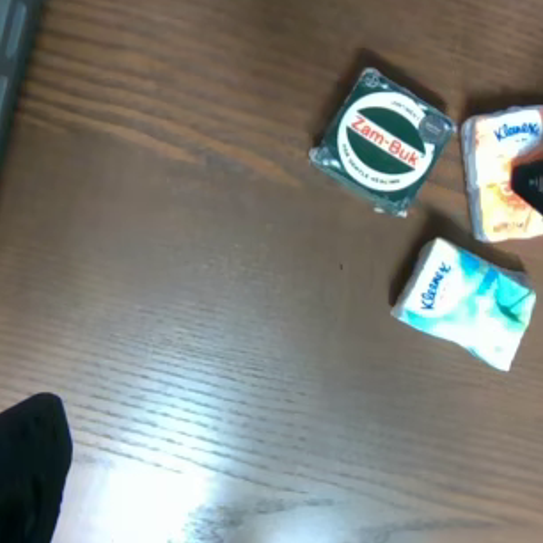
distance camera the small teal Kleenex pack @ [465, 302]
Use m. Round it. 0.32m.
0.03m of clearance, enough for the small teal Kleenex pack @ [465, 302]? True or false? False.
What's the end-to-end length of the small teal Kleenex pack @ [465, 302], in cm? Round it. 7cm.
